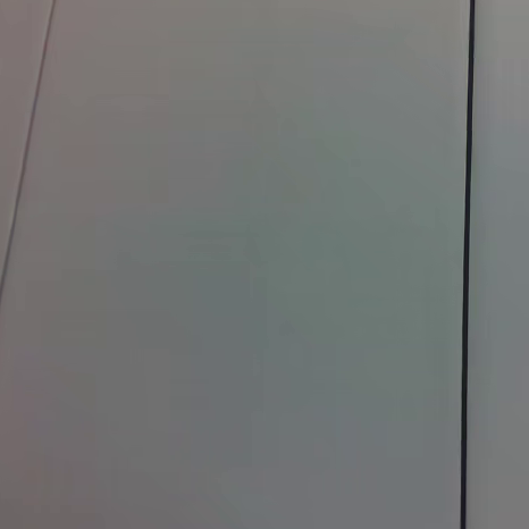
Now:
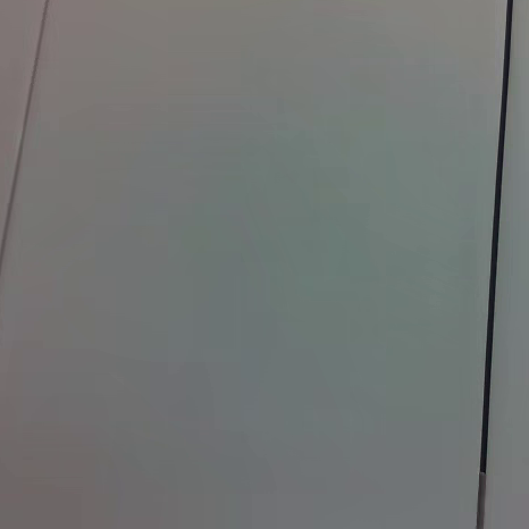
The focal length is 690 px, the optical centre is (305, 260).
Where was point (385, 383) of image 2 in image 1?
[365, 457]
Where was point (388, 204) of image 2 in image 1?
[365, 284]
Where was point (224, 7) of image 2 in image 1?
[208, 101]
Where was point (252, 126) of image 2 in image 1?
[236, 211]
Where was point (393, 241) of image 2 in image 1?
[370, 319]
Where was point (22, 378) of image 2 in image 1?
[13, 458]
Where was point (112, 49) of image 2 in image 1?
[104, 140]
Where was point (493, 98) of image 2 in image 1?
[458, 184]
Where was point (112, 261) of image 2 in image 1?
[102, 341]
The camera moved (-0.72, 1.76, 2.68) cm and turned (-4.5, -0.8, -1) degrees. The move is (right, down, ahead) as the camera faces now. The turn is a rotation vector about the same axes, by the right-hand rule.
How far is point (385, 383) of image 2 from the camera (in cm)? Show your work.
Match in image 1: (365, 457)
Lens distortion: small
Corrected for the turn = (365, 457) rotated by (4.5, 0.8, 1) degrees = (371, 401)
Parallax in y = 401 - 383 = 18 px
Pixels from centre = 401 - 260 = 141 px
Depth = (focal length · move down - pixels from centre · move ahead) / parallax = (690 · 1.76 - 141 · 2.68) / 18 = (1214.4 - 377.88) / 18 = 836.52 / 18 = 46.5 cm
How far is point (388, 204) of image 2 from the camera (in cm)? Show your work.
Match in image 1: (365, 284)
Lens distortion: small
Corrected for the turn = (365, 284) rotated by (4.5, 0.8, 1) degrees = (375, 231)
Parallax in y = 231 - 204 = 27 px
Pixels from centre = 231 - 260 = -29 px
Depth = (focal length · move down - pixels from centre · move ahead) / parallax = (690 · 1.76 - (-29) · 2.68) / 27 = (1214.4 - (-77.72)) / 27 = 1292.12 / 27 = 47.9 cm
